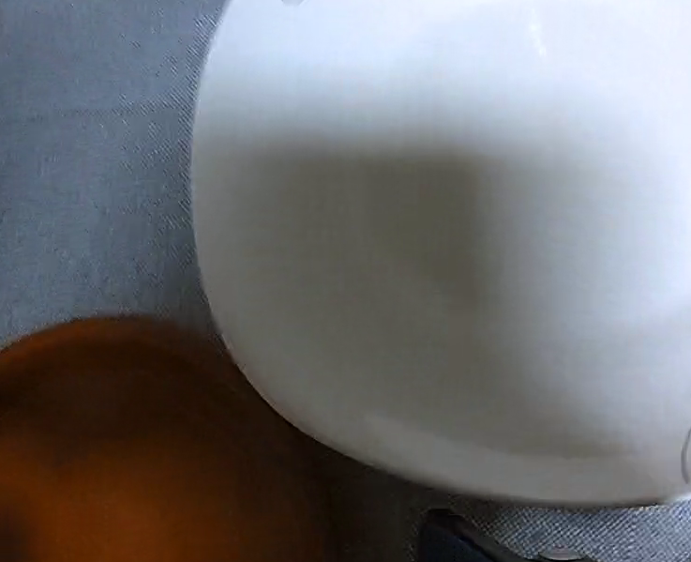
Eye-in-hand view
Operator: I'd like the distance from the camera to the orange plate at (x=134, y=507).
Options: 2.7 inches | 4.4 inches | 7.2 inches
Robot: 7.2 inches
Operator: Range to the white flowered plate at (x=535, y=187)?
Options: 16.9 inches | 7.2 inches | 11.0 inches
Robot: 7.2 inches
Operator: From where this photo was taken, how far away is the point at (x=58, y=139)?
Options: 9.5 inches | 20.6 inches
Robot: 9.5 inches
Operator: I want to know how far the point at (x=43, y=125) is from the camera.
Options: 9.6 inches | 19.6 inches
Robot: 9.6 inches
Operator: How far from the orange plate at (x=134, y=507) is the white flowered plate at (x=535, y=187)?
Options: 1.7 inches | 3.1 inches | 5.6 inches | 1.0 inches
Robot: 5.6 inches
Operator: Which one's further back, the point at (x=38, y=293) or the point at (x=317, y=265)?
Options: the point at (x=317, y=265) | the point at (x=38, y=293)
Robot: the point at (x=38, y=293)
